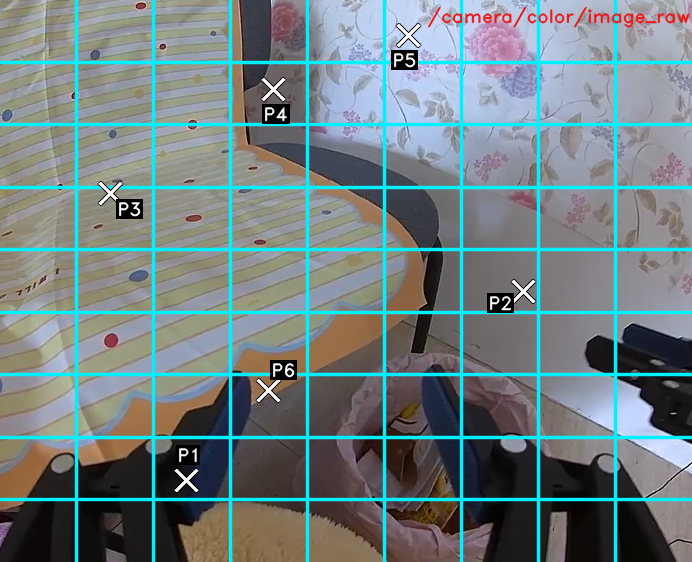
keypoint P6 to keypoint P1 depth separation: 14.7cm
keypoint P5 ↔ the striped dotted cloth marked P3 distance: 57.7cm
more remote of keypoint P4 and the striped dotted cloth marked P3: keypoint P4
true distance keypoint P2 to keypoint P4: 74.5cm
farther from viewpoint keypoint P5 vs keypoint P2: keypoint P2
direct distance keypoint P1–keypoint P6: 14.9cm
